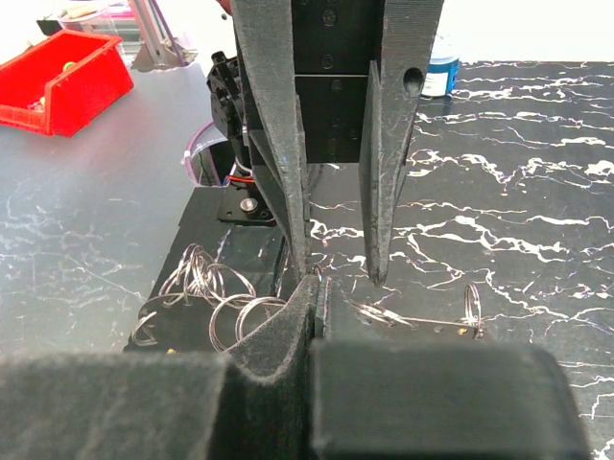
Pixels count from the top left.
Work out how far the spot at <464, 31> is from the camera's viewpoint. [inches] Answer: ~25.4 in.
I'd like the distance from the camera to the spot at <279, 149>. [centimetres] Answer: ~15.6 cm.
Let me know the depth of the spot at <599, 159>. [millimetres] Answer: ~475 mm.
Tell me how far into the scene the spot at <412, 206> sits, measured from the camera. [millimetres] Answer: ~461 mm.
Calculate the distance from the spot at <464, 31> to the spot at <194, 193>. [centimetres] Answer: ~49.3 cm.
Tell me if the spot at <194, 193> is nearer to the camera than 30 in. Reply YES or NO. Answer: YES.
